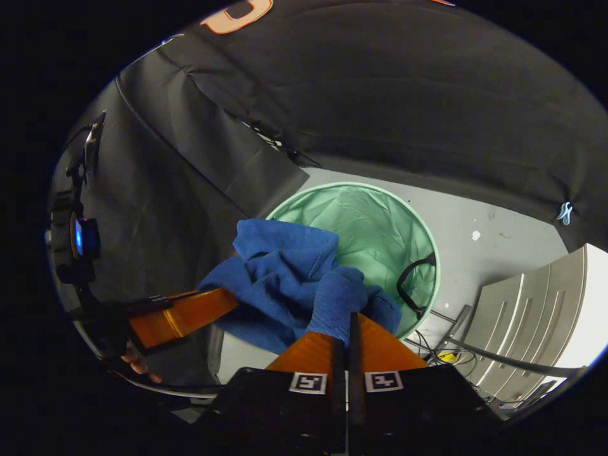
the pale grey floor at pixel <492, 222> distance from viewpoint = 71.2 centimetres.
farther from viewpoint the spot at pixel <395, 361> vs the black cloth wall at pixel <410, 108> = The black cloth wall at pixel <410, 108>.
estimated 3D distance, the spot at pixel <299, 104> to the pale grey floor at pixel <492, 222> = 113.1 centimetres.
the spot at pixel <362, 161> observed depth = 93.5 centimetres.
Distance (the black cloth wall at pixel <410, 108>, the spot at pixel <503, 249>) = 88.0 centimetres.
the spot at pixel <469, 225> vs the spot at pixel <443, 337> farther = The spot at pixel <469, 225>.
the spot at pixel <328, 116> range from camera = 70.9 centimetres.
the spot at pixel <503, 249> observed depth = 63.8 centimetres.
